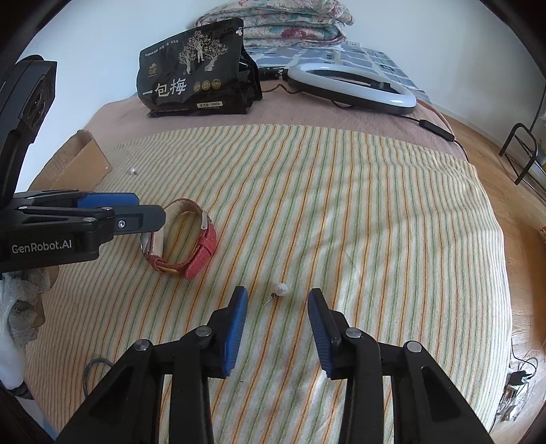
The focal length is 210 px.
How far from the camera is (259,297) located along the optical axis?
13.6 centimetres

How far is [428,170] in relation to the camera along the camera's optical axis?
0.181 meters

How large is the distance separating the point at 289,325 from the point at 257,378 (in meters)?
0.041

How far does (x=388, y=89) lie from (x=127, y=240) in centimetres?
47.2

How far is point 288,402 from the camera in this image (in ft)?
0.330

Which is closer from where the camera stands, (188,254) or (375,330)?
(375,330)

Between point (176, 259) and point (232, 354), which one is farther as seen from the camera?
point (176, 259)

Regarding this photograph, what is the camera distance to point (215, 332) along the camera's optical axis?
77 mm

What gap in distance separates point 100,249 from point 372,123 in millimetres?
373

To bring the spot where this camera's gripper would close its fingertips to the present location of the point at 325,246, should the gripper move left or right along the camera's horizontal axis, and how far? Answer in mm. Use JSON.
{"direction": "right", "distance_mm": 35}

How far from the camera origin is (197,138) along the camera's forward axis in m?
0.238

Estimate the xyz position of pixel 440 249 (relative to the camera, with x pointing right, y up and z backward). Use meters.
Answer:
(0.142, -0.011, -0.139)

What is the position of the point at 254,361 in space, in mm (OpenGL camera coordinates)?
(-13, -79, -116)

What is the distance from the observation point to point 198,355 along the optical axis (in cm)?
6.2

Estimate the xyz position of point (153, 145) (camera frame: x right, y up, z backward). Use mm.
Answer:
(-175, 132, -245)

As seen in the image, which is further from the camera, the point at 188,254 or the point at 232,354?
the point at 188,254

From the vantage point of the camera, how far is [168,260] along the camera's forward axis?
15.5 centimetres

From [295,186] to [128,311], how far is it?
179mm

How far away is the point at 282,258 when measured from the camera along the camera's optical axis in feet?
0.488

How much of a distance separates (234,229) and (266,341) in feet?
0.287

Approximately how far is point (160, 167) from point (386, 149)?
0.875 ft

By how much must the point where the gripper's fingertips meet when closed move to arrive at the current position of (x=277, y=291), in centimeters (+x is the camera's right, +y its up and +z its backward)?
(0.1, 0.1, -0.6)

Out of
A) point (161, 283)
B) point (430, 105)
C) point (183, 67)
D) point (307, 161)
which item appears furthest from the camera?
point (430, 105)

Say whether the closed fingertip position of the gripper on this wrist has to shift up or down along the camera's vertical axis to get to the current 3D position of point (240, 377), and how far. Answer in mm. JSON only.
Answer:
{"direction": "down", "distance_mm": 52}

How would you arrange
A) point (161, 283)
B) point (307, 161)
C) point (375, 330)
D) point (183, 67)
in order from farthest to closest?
1. point (183, 67)
2. point (307, 161)
3. point (161, 283)
4. point (375, 330)

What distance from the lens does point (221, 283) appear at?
0.468 ft

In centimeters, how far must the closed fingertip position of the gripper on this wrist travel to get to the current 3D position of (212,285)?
4.7
